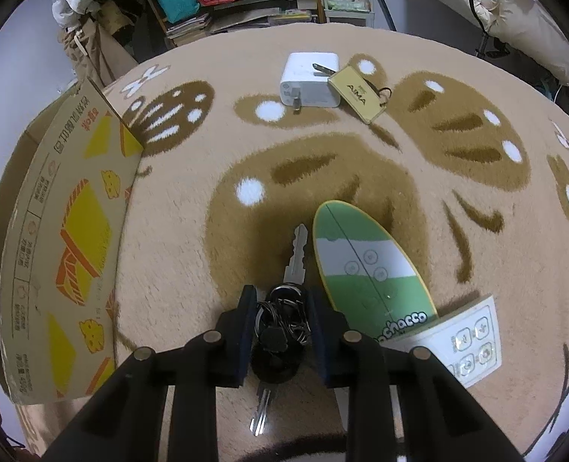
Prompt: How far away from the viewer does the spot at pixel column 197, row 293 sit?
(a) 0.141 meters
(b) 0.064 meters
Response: (a) 0.141 meters

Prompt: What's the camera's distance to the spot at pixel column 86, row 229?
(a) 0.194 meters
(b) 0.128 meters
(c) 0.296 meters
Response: (b) 0.128 meters

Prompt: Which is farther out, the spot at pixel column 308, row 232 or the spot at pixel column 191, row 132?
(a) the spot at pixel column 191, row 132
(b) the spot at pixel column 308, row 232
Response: (a) the spot at pixel column 191, row 132

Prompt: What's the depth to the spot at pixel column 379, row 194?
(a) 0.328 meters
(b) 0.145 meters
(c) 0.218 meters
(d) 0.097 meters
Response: (b) 0.145 meters

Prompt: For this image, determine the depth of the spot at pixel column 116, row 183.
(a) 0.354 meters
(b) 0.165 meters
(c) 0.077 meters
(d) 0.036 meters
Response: (b) 0.165 meters

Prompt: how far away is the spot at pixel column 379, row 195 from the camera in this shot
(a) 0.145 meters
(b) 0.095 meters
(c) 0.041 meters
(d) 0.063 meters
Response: (a) 0.145 meters

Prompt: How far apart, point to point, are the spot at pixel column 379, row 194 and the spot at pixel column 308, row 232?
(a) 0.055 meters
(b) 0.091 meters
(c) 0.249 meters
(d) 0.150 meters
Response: (a) 0.055 meters

